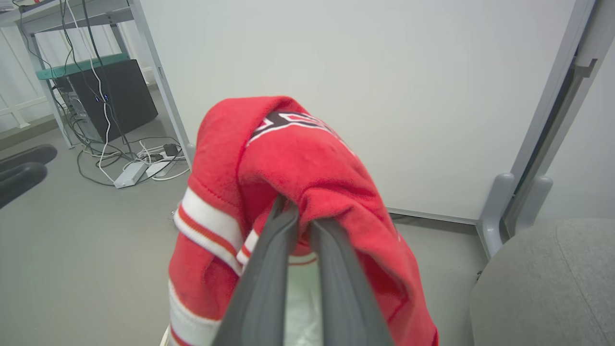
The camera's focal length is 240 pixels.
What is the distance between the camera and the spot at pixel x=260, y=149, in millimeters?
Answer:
The range from the camera to the spot at pixel x=260, y=149 is 90 millimeters.
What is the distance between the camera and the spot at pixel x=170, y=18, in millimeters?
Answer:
The range from the camera to the spot at pixel x=170, y=18 is 609 millimeters.
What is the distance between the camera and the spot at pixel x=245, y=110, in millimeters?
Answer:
The range from the camera to the spot at pixel x=245, y=110 is 105 millimeters.
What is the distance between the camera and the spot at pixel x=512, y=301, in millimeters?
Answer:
The range from the camera to the spot at pixel x=512, y=301 is 295 millimeters.
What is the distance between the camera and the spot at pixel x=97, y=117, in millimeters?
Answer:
The range from the camera to the spot at pixel x=97, y=117 is 1456 millimeters.
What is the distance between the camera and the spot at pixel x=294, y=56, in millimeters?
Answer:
The range from the camera to the spot at pixel x=294, y=56 is 564 millimeters.
